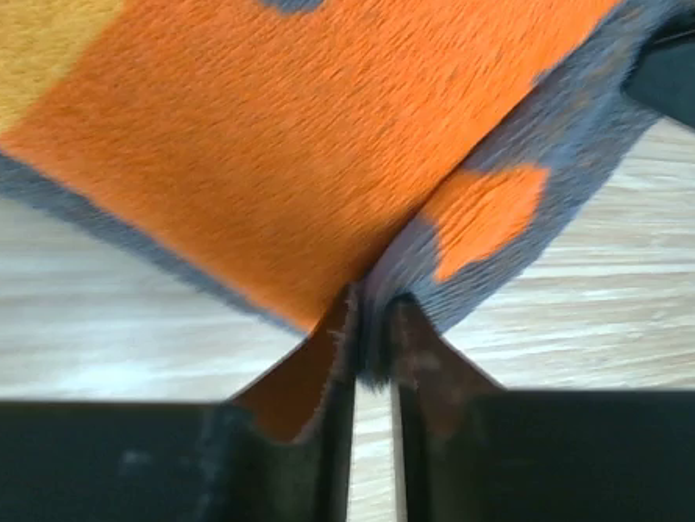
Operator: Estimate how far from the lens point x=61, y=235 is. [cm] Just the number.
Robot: 13.2
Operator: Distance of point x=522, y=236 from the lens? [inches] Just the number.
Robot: 5.9
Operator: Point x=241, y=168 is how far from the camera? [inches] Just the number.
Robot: 4.9
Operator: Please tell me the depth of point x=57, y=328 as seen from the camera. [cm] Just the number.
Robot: 14.5
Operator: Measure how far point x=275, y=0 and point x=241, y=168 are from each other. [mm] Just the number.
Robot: 33
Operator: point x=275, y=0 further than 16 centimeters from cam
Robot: No.
